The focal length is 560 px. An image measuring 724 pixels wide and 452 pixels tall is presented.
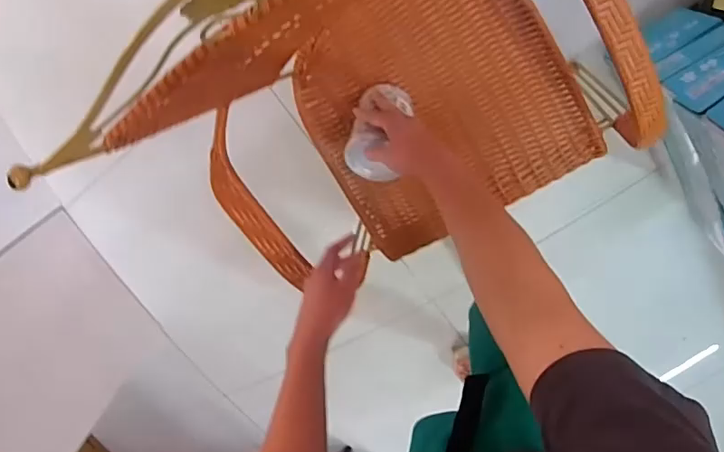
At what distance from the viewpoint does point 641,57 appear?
0.55 m

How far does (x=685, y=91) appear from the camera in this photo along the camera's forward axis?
77.2 cm

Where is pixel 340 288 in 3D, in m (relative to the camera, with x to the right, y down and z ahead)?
(-0.024, 0.073, 0.646)

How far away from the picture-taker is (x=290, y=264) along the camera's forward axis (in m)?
0.73

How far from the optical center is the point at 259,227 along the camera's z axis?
2.312ft

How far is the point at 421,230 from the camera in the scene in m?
0.95

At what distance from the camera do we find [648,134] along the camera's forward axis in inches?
24.55

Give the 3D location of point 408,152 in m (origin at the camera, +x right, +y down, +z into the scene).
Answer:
(0.054, -0.085, 0.642)

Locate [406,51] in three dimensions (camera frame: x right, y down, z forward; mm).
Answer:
(66, -252, 784)

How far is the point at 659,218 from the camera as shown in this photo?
1.38 metres

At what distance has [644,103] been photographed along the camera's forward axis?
588 mm

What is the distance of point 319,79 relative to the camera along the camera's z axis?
0.81 metres
